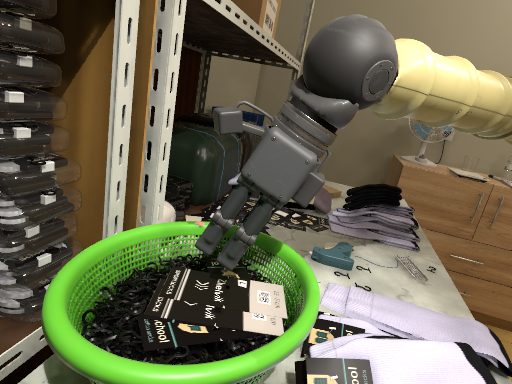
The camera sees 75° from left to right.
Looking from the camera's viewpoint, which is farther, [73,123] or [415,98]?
[73,123]

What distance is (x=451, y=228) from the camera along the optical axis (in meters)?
1.835

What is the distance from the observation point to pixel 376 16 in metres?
2.098

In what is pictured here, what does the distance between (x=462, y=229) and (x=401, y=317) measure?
1604mm

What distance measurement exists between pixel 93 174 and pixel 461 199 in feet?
6.144

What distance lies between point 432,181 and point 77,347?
191.2 cm

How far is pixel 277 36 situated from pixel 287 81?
11.92 inches

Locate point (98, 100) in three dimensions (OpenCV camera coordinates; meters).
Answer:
(-0.202, -0.117, 0.430)

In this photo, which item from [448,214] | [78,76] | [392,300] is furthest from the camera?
[448,214]

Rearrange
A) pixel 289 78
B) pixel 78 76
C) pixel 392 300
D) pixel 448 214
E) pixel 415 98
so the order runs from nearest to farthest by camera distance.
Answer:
1. pixel 415 98
2. pixel 78 76
3. pixel 392 300
4. pixel 448 214
5. pixel 289 78

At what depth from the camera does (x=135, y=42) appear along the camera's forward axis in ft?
1.263

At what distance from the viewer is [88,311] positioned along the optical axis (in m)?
0.320

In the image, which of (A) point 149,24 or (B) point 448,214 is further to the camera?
(B) point 448,214

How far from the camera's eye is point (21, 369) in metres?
0.599

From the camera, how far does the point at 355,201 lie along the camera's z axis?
35.06 inches

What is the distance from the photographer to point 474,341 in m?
0.459

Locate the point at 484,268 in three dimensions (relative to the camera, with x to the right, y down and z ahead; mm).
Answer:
(1251, 419, 1837)

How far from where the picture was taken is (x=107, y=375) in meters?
0.221

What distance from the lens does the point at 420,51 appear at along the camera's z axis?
1.087 ft

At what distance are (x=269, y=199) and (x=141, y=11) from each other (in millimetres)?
266

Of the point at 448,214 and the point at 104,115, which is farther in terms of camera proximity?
the point at 448,214

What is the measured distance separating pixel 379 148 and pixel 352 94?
2126 millimetres

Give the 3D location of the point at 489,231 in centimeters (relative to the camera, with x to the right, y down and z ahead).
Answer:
(124.4, 21.1, 178.8)
